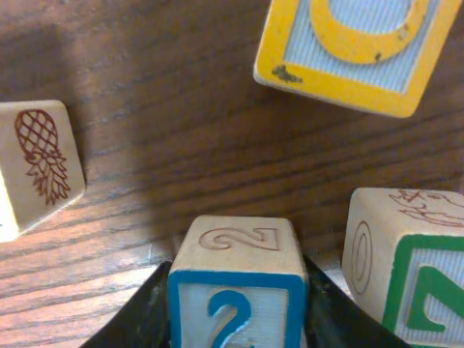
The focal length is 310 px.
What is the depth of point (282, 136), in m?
0.089
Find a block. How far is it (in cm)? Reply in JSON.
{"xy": [1, 173], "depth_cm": 6.6}
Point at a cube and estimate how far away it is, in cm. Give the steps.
Pixel: (237, 279)
Edges: (168, 281), (307, 281)
Size in the image = 307 - 168 = 139 px
Actual size: about 3.2 cm
Depth = focal length * actual size / size in the image = 310 * 3.2 / 139 = 7.1 cm
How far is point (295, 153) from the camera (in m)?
0.089
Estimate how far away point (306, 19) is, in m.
0.052
